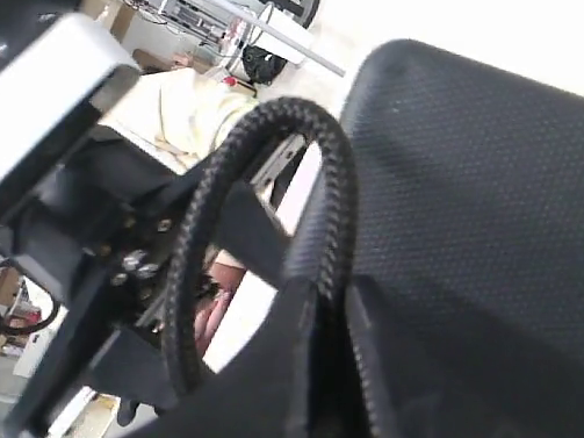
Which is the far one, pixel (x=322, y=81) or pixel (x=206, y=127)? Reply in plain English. I think pixel (x=322, y=81).
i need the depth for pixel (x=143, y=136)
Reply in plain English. Estimated at 1126 mm.
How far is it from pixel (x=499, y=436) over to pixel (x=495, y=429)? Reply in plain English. That's roughly 2 mm.
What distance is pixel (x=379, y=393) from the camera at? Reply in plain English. 74 mm.
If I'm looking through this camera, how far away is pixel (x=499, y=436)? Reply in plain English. I'd estimate 62 mm.
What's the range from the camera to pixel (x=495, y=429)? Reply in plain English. I'd say 64 mm.
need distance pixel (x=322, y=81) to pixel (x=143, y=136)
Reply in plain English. They're about 2032 mm apart.
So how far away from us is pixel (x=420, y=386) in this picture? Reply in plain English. Looks like 76 mm.
